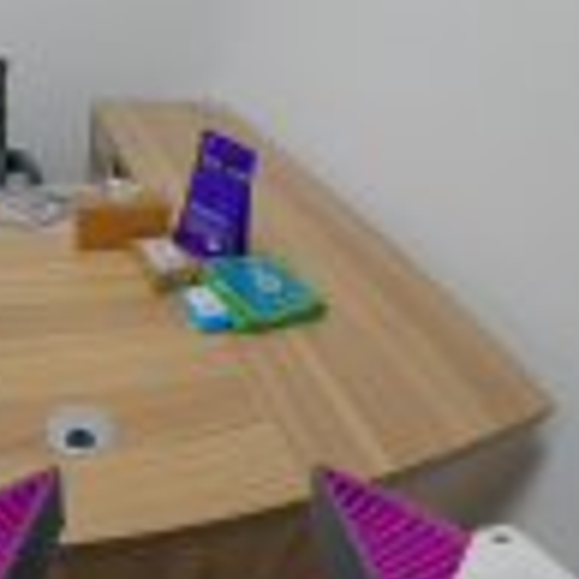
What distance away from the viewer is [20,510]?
0.12 metres

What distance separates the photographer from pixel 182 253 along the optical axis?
0.78 metres

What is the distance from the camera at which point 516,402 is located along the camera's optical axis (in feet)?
2.36

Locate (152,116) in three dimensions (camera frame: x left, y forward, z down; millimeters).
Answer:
(410, 1513, -537)

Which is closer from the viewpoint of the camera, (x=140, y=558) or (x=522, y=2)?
(x=140, y=558)

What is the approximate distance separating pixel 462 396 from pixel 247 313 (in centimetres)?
32.5

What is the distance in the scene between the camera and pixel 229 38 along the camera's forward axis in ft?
5.62

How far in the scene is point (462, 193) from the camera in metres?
0.96

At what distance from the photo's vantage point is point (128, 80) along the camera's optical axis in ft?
6.30

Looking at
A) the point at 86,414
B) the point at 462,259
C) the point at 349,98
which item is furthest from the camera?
the point at 349,98

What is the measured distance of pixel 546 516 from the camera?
810 millimetres

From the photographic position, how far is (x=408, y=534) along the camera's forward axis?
12.0 cm

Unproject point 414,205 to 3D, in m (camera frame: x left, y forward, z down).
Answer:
(-0.269, 1.074, -0.173)

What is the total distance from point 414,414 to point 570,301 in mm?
359

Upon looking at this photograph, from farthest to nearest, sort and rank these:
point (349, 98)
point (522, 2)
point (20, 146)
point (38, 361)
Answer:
1. point (20, 146)
2. point (349, 98)
3. point (522, 2)
4. point (38, 361)

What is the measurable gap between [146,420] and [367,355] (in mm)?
330

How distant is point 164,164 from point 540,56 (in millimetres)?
853

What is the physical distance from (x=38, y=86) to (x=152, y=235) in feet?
4.53

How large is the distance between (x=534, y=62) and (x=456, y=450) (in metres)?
0.63

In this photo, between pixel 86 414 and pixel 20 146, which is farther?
pixel 20 146

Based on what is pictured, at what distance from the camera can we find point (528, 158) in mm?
809

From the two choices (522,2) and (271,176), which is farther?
(271,176)

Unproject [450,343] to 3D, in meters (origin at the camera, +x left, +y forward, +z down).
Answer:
(-0.261, 0.807, 0.085)
